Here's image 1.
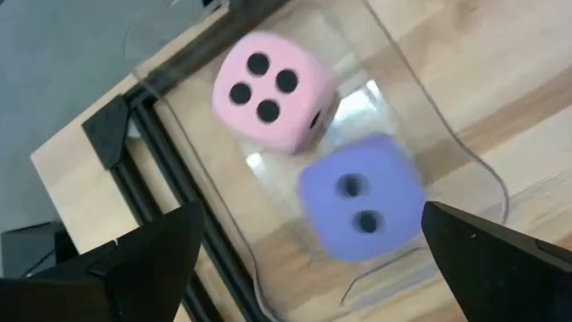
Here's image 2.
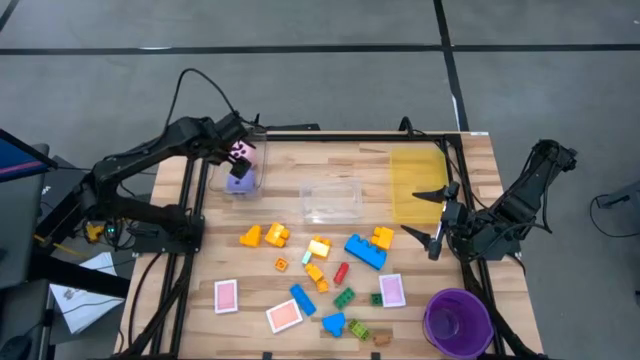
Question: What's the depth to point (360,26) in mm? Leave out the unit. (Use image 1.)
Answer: 286

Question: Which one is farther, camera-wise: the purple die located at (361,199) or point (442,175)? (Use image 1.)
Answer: point (442,175)

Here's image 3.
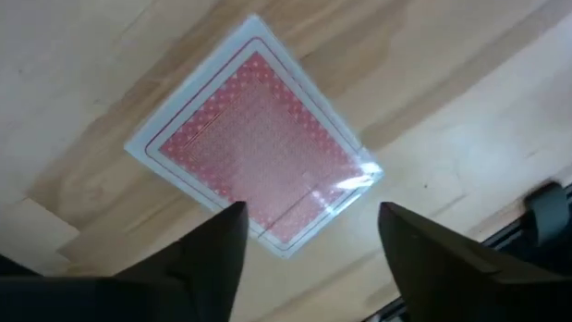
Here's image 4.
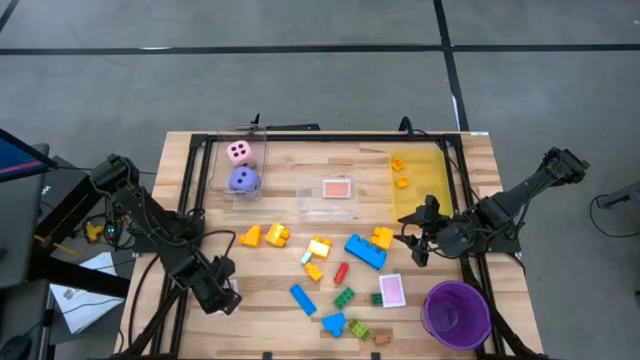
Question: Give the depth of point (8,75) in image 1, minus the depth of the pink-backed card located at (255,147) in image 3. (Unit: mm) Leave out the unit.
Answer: 1330

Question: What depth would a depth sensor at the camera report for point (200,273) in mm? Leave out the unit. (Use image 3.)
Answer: 63

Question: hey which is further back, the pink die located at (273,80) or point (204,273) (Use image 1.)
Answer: point (204,273)

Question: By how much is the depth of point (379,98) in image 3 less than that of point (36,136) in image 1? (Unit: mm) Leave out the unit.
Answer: 1282

